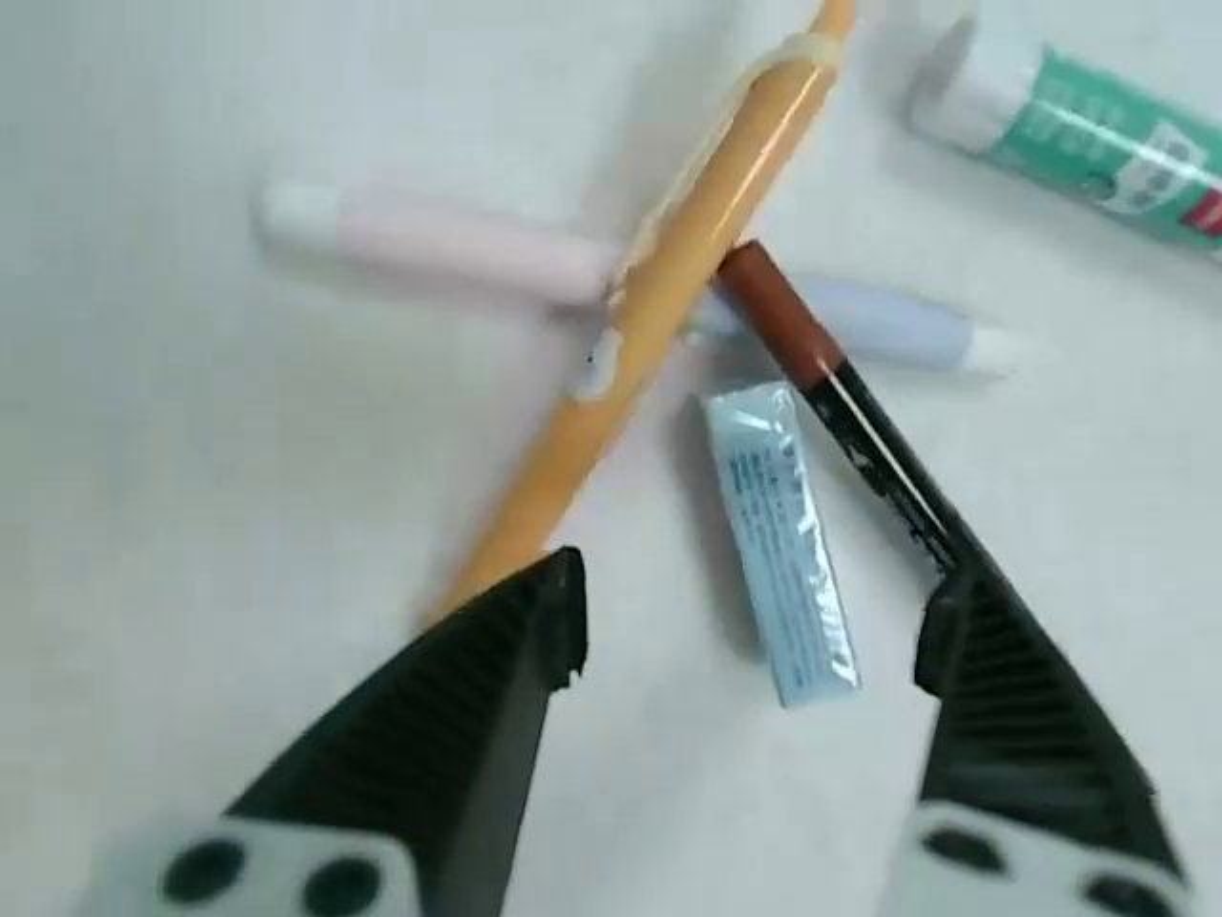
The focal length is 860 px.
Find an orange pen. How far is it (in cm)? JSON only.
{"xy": [676, 258], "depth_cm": 16.8}
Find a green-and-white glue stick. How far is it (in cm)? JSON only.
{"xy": [999, 94], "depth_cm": 17.3}
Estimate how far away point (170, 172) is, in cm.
16.4
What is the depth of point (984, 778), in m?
0.089
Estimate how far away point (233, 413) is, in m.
0.171
